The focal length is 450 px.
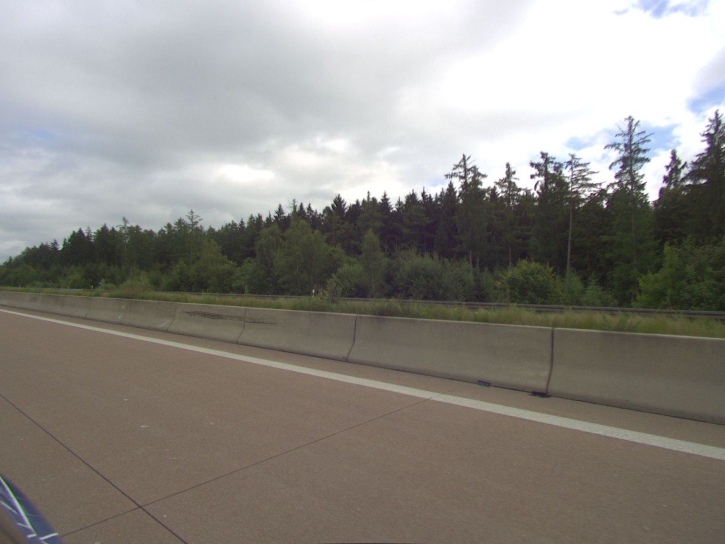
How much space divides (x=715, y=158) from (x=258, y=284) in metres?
66.7

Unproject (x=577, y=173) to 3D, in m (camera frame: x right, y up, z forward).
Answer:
(33.52, 14.82, 69.74)

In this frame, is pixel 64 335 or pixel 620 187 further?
pixel 620 187

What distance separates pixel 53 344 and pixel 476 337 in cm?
971

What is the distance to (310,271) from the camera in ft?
211

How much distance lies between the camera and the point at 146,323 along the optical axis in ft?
45.1

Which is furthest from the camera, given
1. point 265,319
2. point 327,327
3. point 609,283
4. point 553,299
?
point 609,283

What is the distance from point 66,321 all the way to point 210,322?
876cm

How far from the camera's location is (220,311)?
11160mm

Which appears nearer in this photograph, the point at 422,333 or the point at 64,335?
the point at 422,333

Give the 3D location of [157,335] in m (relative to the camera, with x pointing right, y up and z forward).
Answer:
(-5.42, -1.63, 12.10)

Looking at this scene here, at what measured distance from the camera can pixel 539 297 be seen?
34.2m

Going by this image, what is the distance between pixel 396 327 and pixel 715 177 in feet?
244

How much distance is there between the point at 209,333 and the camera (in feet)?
36.7

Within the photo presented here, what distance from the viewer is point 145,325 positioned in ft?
44.7

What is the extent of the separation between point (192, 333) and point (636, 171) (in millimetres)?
67548

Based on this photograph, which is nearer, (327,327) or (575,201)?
(327,327)

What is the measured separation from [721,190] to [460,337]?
7513 centimetres

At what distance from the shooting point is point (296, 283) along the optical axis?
63.2 meters

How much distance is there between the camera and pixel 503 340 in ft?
20.1

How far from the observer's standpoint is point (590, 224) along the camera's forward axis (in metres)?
74.6

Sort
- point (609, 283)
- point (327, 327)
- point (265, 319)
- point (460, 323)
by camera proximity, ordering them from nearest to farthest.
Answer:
point (460, 323)
point (327, 327)
point (265, 319)
point (609, 283)

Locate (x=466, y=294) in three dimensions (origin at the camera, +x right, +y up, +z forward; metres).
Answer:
(13.16, -2.80, 56.82)
